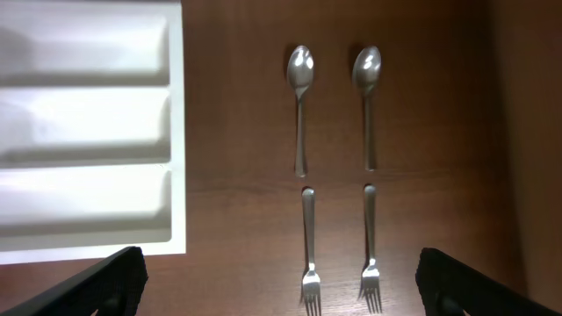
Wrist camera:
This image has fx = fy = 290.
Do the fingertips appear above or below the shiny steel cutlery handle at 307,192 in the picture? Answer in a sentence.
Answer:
The fingertips appear below the shiny steel cutlery handle at 307,192 in the picture.
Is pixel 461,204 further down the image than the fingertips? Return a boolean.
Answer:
False.
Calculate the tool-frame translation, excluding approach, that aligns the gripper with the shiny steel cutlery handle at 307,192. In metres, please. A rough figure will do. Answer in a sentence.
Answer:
To center the shiny steel cutlery handle at 307,192 on the tool axis, the gripper moves 0.04 m to the right and 0.16 m down.
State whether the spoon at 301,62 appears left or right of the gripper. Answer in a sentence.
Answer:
The side of the gripper that the spoon at 301,62 is on is the right.
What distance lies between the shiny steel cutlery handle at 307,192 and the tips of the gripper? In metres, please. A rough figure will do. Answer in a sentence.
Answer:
The shiny steel cutlery handle at 307,192 sits 0.35 m from the gripper's fingertips.
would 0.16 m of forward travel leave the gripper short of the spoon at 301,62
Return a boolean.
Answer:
true
